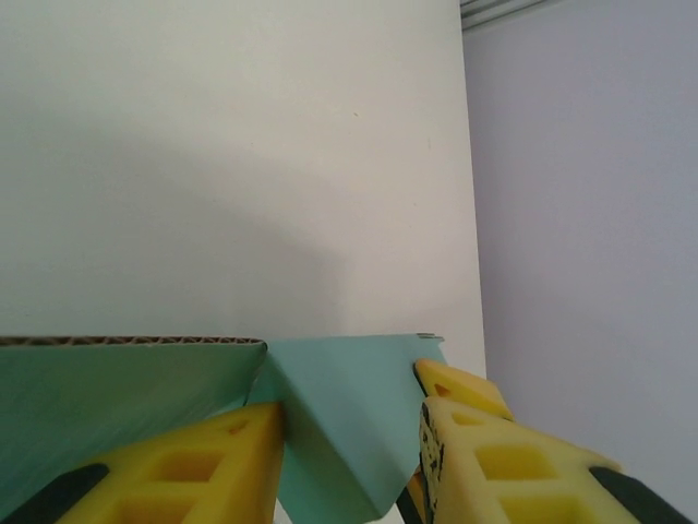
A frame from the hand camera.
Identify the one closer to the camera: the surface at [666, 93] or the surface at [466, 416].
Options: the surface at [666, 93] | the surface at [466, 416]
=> the surface at [466, 416]
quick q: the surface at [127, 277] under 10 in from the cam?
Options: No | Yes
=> Yes
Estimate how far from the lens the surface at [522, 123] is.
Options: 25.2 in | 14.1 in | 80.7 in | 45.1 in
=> 25.2 in
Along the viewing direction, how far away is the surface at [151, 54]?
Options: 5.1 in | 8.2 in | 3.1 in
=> 8.2 in
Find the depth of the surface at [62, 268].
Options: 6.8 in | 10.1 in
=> 6.8 in
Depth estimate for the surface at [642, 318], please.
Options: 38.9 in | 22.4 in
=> 22.4 in
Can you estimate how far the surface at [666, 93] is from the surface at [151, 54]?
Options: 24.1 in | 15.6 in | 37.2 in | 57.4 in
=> 24.1 in
